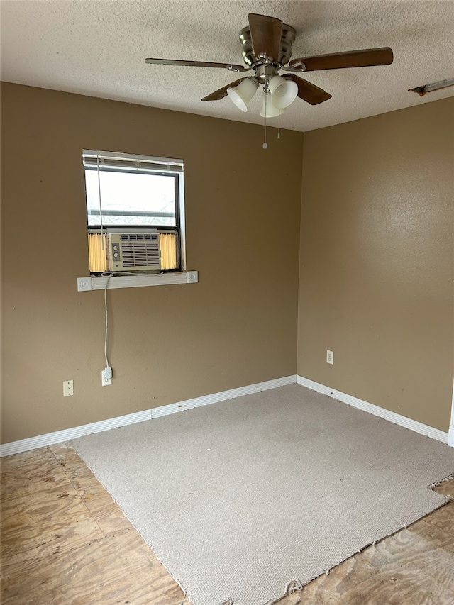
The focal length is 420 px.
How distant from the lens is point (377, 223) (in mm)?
3285

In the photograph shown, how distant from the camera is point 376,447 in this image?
2.88 metres

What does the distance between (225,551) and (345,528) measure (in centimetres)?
61

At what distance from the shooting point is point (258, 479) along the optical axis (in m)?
2.51

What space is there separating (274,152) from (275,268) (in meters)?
1.02

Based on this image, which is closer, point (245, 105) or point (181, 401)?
point (245, 105)

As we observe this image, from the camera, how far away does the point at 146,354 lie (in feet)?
10.7

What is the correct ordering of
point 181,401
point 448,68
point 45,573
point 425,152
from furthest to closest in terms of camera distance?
point 181,401 → point 425,152 → point 448,68 → point 45,573

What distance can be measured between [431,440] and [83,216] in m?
2.87

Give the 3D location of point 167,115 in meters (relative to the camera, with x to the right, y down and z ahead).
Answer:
(-0.44, -1.38, 3.12)

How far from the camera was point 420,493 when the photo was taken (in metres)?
2.36

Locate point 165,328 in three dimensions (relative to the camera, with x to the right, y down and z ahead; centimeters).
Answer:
(-48, 21, 332)

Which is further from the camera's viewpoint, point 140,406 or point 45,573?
point 140,406

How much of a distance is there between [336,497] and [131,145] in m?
2.63

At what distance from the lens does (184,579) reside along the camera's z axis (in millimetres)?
1785

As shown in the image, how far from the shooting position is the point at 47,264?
2.78 m

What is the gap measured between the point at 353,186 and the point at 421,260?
86 cm

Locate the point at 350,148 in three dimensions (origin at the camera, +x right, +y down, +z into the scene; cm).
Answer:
(100, -125, 344)

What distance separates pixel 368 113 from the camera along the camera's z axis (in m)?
3.17

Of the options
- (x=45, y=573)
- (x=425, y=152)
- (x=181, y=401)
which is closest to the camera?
(x=45, y=573)

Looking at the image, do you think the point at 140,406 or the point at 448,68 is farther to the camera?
the point at 140,406

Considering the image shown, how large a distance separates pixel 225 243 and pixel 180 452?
1679 mm

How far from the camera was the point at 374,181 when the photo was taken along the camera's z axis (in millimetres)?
3281
